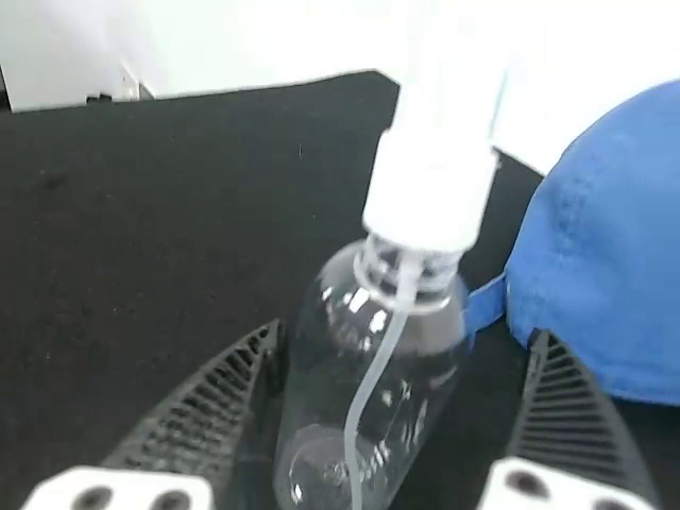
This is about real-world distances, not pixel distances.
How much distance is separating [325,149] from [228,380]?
25.3cm

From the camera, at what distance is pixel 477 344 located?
0.218 m

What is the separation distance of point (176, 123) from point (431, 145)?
11.30 inches

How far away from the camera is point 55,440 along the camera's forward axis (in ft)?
0.523

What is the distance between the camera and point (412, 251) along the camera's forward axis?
94 millimetres

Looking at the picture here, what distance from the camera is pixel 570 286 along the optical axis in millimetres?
196

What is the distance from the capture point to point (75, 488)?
2.89 inches

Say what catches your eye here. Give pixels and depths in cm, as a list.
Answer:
- blue cap (607, 286): 18.5 cm
- topped bottle (371, 414): 11.7 cm

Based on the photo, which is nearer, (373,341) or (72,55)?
(373,341)

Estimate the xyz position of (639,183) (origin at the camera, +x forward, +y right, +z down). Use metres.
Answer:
(0.182, 0.115, -0.025)

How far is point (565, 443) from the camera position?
0.085 meters

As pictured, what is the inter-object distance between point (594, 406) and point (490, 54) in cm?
6.8

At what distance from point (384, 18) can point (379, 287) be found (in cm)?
45.4

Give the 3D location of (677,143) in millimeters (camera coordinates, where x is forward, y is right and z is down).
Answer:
(182, 130, -40)

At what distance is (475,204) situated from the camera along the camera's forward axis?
0.295ft

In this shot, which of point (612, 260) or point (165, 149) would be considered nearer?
point (612, 260)

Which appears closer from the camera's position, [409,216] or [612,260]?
[409,216]

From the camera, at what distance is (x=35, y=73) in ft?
5.083
